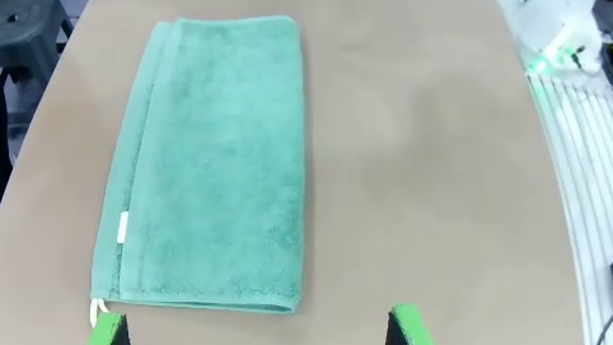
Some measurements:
Panning which way, left or right, would be a mistake if you want the cloth near column 206, row 182 centred in the shot?

Right

Which side of the cloth near column 206, row 182 would you tap to send it away from the middle of the picture, left or right?

Right

